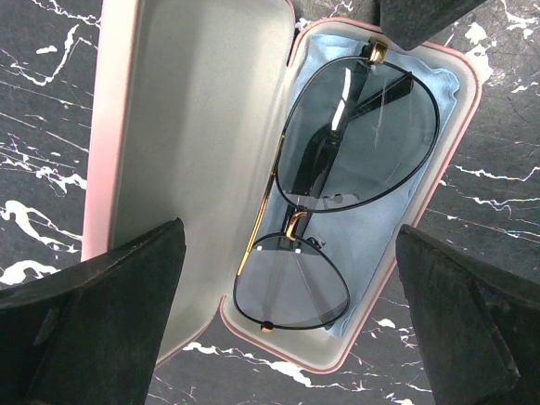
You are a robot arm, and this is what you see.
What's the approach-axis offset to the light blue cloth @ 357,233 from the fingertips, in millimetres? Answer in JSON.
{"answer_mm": 7}
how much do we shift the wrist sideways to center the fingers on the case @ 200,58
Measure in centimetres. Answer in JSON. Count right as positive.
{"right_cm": -2.5}
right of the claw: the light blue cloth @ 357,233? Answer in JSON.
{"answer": true}
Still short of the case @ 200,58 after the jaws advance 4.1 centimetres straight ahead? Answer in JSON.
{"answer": false}
